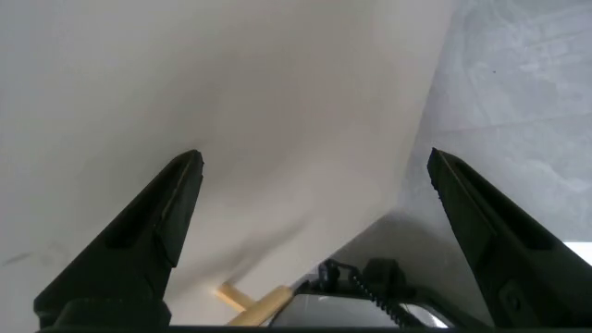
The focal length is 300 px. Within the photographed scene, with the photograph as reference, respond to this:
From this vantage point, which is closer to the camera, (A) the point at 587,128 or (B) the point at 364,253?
(A) the point at 587,128

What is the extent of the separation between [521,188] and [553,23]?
0.309 meters

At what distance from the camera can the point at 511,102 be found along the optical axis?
0.591 metres

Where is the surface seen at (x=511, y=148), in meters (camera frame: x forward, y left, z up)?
(0.596, -0.429, 0.034)

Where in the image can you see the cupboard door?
[277,110]

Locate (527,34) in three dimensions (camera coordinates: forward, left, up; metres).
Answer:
(0.569, -0.442, 0.249)

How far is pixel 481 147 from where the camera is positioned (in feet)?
2.042

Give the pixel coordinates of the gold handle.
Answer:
(254, 298)

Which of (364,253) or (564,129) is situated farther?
(364,253)

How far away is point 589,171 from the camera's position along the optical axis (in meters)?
0.539

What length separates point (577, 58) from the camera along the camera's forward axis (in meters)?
0.537

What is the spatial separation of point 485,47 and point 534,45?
79 mm

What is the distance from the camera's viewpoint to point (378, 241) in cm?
75.6

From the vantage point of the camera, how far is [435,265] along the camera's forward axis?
694 millimetres

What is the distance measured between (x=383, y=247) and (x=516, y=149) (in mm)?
358

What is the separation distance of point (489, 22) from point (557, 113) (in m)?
0.216

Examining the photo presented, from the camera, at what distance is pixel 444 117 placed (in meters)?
0.655

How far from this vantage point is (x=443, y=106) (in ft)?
2.147
